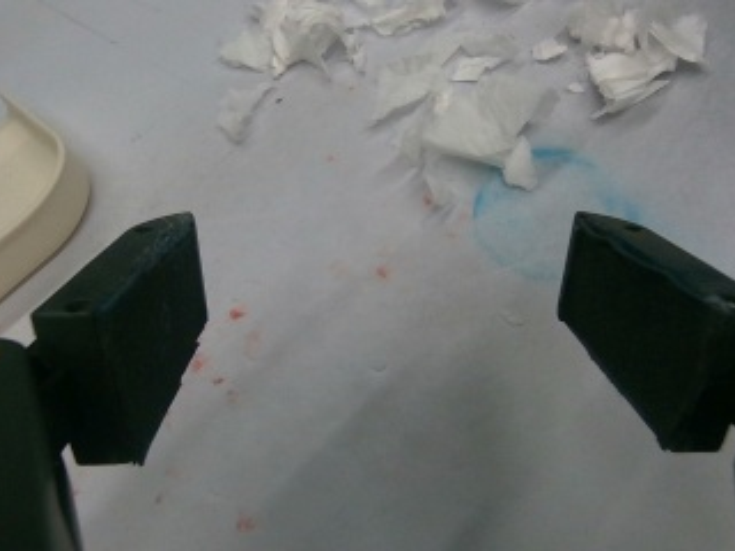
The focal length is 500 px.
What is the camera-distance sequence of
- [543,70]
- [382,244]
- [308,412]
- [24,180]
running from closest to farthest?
[308,412], [382,244], [543,70], [24,180]

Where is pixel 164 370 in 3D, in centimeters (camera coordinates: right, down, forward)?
(-3.6, 1.7, 8.7)

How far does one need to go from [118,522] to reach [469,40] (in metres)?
0.199

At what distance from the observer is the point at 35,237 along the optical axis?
16.8 centimetres

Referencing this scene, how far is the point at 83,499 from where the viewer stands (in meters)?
0.129

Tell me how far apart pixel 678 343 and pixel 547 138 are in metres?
0.102

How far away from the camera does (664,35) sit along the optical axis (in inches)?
6.66

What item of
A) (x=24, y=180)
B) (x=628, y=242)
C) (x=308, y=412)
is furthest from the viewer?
(x=24, y=180)

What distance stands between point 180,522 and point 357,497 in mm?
45

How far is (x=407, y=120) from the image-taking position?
178 mm

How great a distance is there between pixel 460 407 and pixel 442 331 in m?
0.021

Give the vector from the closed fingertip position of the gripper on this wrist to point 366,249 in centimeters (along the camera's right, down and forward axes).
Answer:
(-0.3, -0.4, 4.6)

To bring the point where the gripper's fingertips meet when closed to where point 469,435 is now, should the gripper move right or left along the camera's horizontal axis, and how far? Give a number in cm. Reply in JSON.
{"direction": "right", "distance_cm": 2.2}

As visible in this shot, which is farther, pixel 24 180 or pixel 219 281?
pixel 24 180

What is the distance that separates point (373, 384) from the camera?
13.0cm

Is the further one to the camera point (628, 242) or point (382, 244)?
point (382, 244)

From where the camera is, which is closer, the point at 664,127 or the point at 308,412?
the point at 308,412

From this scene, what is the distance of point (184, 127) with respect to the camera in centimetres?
20.5

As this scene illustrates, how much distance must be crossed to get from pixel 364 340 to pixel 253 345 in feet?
0.107

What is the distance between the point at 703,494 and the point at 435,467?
0.182ft

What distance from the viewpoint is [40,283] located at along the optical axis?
173 millimetres

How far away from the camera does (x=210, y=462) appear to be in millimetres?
128

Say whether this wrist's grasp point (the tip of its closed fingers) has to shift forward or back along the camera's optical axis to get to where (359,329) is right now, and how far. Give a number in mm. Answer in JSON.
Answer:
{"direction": "forward", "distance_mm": 32}

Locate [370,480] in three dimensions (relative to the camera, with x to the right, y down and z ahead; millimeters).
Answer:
(1, 49, 118)

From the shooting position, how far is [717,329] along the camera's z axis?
0.230ft

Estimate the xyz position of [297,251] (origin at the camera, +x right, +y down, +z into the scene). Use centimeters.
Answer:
(-2.2, -0.8, 15.9)

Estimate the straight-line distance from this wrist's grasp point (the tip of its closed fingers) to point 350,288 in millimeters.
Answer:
41
